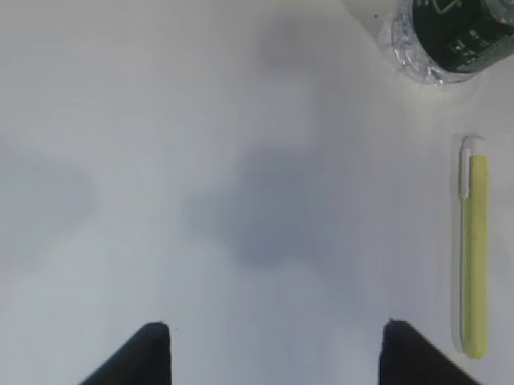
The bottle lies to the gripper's right.
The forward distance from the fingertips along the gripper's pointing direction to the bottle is 179mm.
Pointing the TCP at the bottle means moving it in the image up.
